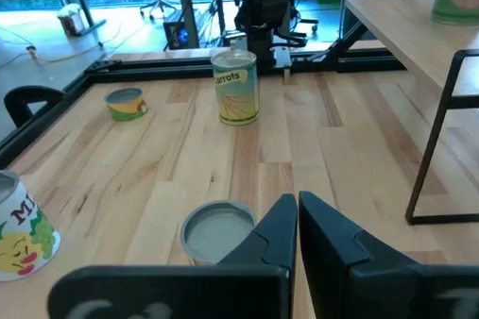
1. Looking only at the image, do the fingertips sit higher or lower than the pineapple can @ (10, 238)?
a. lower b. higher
b
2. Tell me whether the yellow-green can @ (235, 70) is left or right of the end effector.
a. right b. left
b
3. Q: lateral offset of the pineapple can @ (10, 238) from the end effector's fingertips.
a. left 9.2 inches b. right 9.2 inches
a
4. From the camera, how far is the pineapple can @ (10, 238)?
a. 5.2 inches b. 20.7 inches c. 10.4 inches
c
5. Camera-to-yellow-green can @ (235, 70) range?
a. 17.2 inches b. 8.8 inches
a
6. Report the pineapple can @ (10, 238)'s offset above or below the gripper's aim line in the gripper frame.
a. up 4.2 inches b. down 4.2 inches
b
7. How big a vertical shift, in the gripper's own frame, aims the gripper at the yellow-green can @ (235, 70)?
Up 0.7 inches
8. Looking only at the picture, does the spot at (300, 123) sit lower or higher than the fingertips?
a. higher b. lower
a
